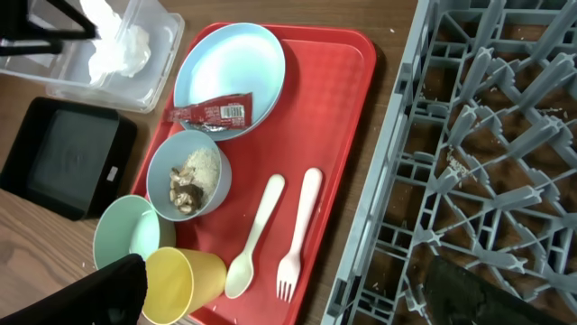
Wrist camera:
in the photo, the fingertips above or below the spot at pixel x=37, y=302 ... above
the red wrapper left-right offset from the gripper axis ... 3.5 inches left
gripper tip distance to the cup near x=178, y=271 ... 12.0 inches
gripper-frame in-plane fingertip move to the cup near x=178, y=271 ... 5.1 inches left, then 7.7 inches down
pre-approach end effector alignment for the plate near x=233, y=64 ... 3.2 inches left, then 0.8 inches up
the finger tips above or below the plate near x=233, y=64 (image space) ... below
